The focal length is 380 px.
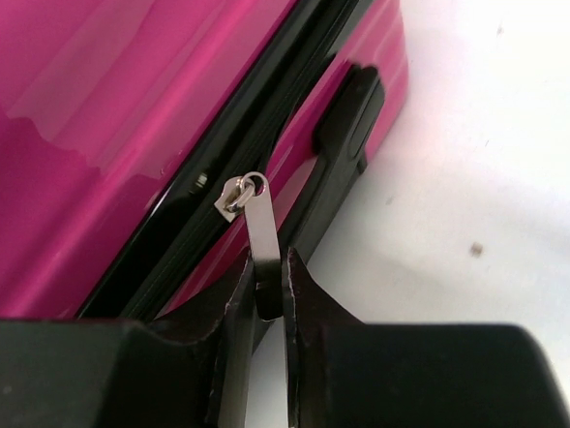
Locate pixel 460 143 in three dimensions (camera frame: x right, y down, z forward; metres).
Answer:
(0.106, -0.042, 0.227)

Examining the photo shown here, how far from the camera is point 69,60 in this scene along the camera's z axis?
0.314ft

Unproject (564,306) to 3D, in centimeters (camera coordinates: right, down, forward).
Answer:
(12.8, 4.2, 17.0)

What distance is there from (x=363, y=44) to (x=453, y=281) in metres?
0.12

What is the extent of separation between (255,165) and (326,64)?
0.168 feet

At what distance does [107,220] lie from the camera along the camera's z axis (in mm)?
113

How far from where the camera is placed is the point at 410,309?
0.638 feet

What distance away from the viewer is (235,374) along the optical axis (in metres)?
0.08

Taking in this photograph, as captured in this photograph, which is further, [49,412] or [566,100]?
[566,100]

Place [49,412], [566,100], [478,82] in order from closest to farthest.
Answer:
[49,412]
[566,100]
[478,82]

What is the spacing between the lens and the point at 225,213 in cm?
13.2

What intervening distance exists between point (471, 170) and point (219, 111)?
0.16 metres

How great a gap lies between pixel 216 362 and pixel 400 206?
0.601 ft

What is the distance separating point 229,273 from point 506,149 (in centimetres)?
18.4

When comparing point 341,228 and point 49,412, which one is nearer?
point 49,412

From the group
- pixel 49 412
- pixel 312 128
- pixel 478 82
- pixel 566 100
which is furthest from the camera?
pixel 478 82

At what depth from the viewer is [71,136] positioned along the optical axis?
0.339ft

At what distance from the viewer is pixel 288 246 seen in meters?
0.17

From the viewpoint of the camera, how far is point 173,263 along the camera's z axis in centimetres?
12.8

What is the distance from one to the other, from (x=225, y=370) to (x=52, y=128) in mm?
79

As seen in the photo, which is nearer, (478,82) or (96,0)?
(96,0)

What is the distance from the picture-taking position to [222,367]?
0.218ft

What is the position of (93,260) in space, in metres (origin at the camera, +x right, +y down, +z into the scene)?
(-0.057, 0.014, 0.113)
